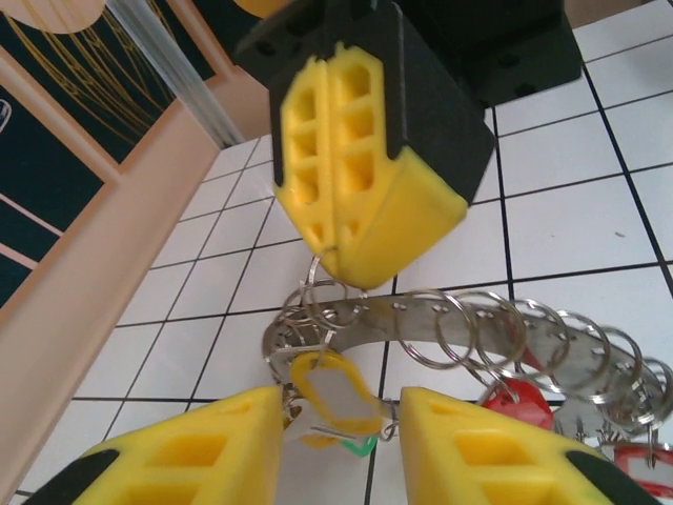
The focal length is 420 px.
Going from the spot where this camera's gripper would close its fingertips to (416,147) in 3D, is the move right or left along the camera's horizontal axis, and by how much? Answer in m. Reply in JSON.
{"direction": "right", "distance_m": 0.019}

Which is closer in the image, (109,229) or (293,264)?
(293,264)

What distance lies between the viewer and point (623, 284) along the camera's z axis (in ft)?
0.950

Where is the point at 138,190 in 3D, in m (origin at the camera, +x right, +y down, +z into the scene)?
(-0.320, -0.104, 0.674)

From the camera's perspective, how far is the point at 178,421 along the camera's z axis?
0.074 m

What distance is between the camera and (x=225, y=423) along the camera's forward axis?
0.074m

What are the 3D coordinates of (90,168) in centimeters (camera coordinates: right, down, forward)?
(-35.9, -12.7, 60.9)

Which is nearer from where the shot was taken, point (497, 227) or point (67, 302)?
point (497, 227)

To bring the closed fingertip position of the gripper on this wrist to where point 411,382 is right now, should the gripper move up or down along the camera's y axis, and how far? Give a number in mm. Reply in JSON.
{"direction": "down", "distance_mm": 62}

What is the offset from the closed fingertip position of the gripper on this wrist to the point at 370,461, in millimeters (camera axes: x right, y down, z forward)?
(24, 110, 195)

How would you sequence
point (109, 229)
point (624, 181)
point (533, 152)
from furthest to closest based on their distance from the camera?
point (109, 229) → point (533, 152) → point (624, 181)

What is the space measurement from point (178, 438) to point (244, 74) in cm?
79.6

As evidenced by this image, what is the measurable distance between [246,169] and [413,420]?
0.659m

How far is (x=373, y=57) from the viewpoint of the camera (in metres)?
0.106

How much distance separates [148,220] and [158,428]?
677 millimetres

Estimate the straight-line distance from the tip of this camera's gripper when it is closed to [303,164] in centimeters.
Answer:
6.8

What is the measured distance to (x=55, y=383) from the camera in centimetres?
51.7

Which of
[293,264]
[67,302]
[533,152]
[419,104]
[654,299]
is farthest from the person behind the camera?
[67,302]

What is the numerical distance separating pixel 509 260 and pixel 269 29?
27.9 cm

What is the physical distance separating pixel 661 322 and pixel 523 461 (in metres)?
0.266

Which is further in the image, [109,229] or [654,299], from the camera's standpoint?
[109,229]

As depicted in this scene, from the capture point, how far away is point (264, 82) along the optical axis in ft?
0.523

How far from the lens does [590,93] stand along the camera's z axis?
0.434 meters

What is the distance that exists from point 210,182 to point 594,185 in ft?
1.904

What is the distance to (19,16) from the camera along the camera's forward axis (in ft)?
1.822

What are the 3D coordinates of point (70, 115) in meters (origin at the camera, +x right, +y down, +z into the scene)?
(-0.380, -0.202, 0.594)

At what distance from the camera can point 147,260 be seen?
25.17 inches
